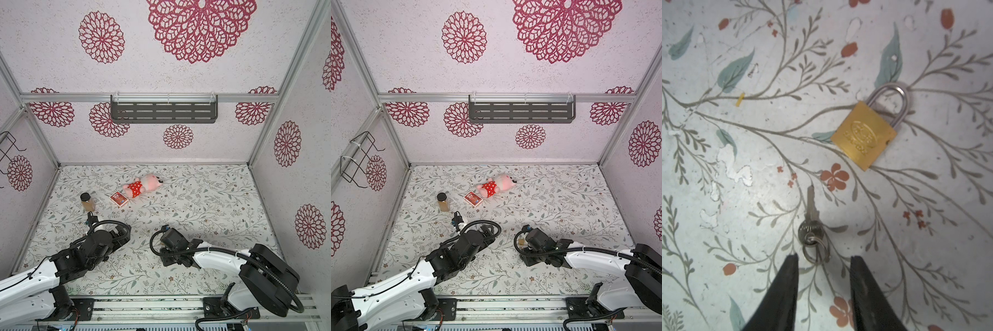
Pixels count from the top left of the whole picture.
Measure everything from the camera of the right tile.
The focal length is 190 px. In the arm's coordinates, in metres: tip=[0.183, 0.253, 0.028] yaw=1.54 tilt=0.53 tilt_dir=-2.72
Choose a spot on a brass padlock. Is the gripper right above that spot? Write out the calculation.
Brass padlock: pixel (863, 134)
Going straight down, the gripper lands at: (828, 253)
Error right in the image ≈ 0.021 m
Error up in the image ≈ 0.063 m
Image right, in the arm's axes = (cos(yaw), sin(yaw)) = (cos(1.54), sin(1.54)) = (0.031, 1.000)
Image up, in the arm's axes = (-sin(yaw), cos(yaw)) = (-1.000, 0.031)
Move = error right * image right + error up * image up = 0.021 * (0.031, 1.000) + 0.063 * (-1.000, 0.031) = (-0.062, 0.023) m
Target = tip + move = (0.183, 0.253) + (-0.062, 0.023) = (0.121, 0.276) m
Distance to move = sqrt((-0.062)^2 + 0.023^2) = 0.066 m
Lined up (within 0.02 m)? 0.066 >= 0.02, so no
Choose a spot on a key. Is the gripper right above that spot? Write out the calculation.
Key: pixel (810, 210)
Going straight down, the gripper lands at: (828, 253)
Error right in the image ≈ -0.011 m
Error up in the image ≈ 0.023 m
Image right, in the arm's axes = (cos(yaw), sin(yaw)) = (cos(1.54), sin(1.54)) = (0.031, 1.000)
Image up, in the arm's axes = (-sin(yaw), cos(yaw)) = (-1.000, 0.031)
Move = error right * image right + error up * image up = -0.011 * (0.031, 1.000) + 0.023 * (-1.000, 0.031) = (-0.023, -0.010) m
Target = tip + move = (0.183, 0.253) + (-0.023, -0.010) = (0.160, 0.243) m
Distance to move = sqrt((-0.023)^2 + (-0.010)^2) = 0.025 m
Lined up (within 0.02 m)? 0.025 >= 0.02, so no
